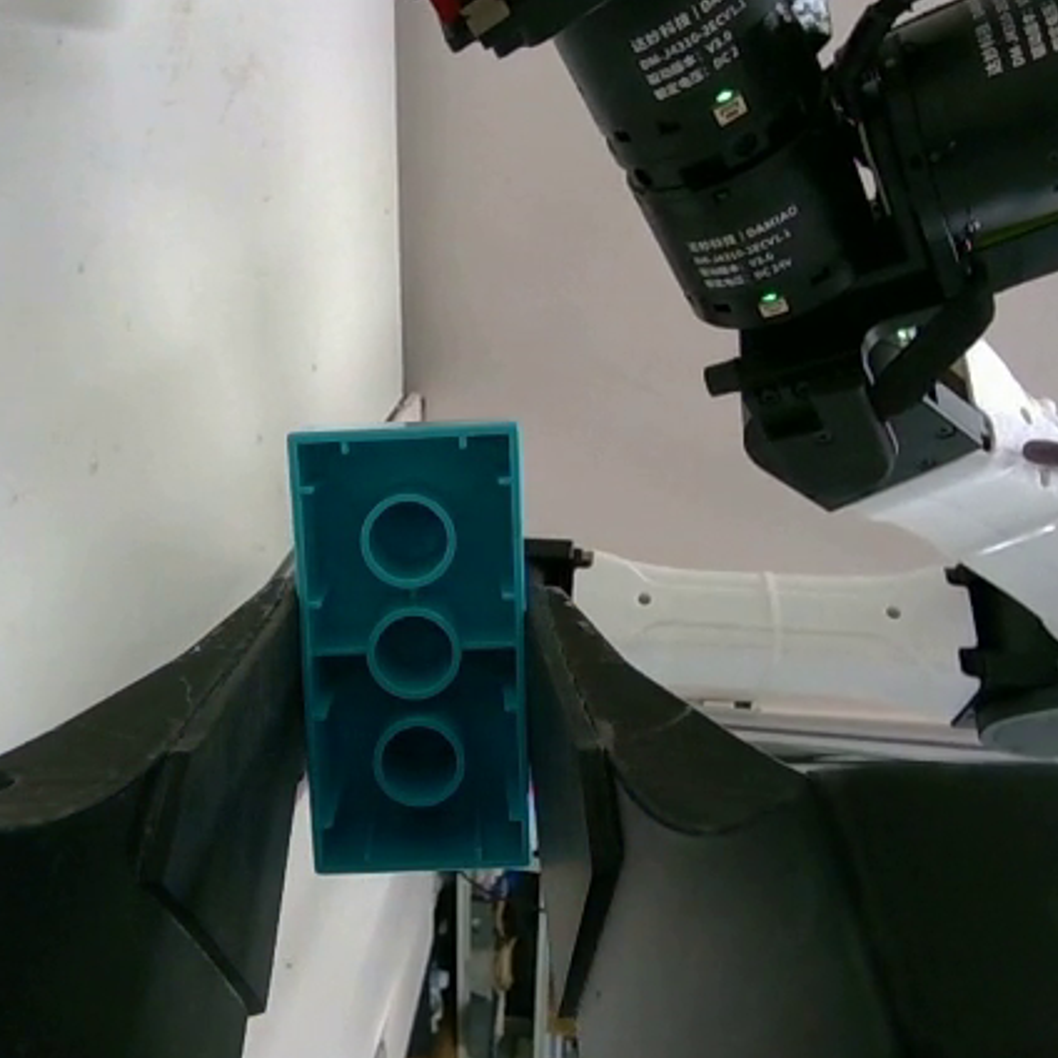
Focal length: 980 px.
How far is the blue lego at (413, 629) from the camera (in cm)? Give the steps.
Actual span ~ 6.3 cm
Opposite edges: (402, 429), (427, 870)
Apparent span = sqrt((427 - 402)**2 + (870 - 429)**2) = 442 px
Distance = focal length * actual span / apparent span = 980 * 6.3 / 442 = 14.0 cm
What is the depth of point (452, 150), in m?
0.72
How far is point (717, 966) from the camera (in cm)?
5.5
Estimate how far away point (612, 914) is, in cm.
7.6
